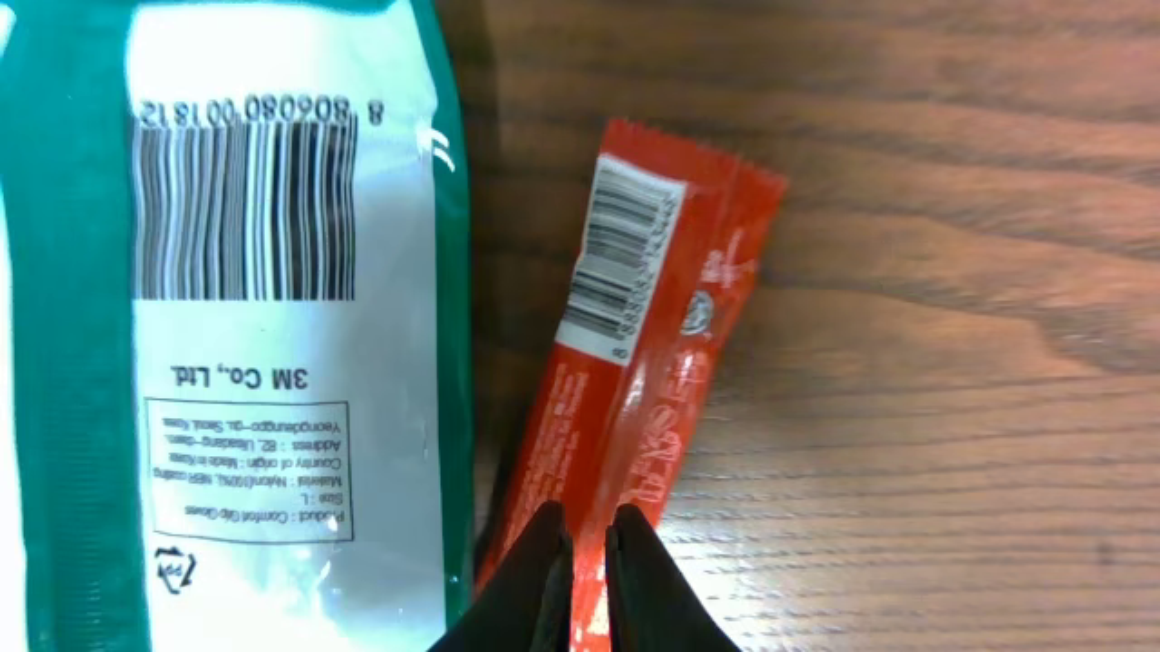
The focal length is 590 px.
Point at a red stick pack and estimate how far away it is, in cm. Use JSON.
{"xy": [682, 205], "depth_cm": 10.1}
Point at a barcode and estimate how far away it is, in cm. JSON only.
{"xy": [243, 183], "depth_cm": 9.1}
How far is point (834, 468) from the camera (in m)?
0.114
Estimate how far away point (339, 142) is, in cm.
9.1
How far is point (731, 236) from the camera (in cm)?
10.4
